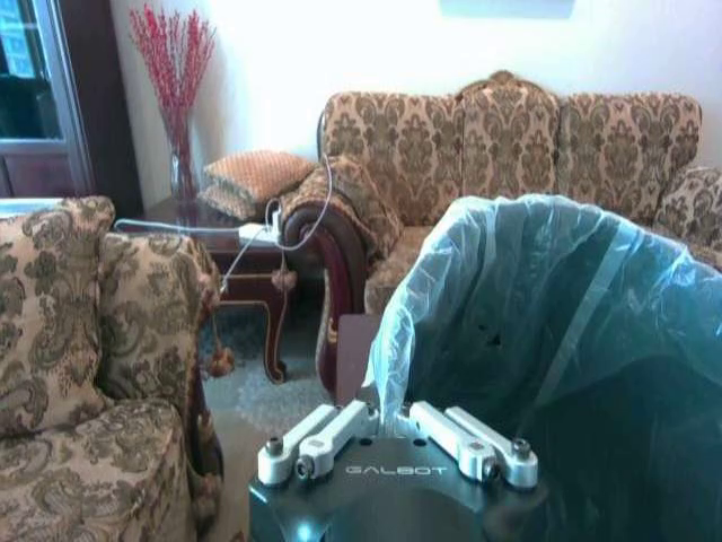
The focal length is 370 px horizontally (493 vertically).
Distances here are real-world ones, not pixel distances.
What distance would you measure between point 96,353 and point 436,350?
86.4cm

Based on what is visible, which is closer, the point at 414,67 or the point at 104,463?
the point at 104,463

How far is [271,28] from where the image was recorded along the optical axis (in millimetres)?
2000

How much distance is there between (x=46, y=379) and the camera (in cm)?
74.4

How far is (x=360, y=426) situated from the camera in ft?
0.519

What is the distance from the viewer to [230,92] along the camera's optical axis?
2067 mm

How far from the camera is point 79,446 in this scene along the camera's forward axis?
2.324ft

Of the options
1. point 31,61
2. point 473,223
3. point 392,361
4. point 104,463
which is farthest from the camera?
point 31,61

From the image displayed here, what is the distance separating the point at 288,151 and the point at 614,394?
2088 millimetres

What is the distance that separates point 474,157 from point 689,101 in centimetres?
112.0

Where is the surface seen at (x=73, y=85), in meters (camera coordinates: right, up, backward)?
(-1.348, 0.652, -1.661)

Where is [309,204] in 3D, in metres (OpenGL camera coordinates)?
(-0.217, 0.196, -1.362)

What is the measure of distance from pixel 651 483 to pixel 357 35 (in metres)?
2.104

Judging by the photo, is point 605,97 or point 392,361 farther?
point 605,97

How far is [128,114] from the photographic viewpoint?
2.039 meters

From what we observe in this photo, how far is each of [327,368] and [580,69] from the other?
6.267 feet

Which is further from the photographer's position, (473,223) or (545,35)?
(545,35)

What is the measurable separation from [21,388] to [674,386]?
1.027 m

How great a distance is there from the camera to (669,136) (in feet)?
6.157

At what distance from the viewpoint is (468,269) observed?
0.227m

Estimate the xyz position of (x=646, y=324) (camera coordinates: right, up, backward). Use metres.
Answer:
(0.177, -0.023, -0.232)

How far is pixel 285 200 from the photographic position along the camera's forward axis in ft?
4.884

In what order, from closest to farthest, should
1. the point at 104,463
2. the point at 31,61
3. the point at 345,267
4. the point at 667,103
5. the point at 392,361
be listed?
the point at 392,361
the point at 104,463
the point at 345,267
the point at 31,61
the point at 667,103
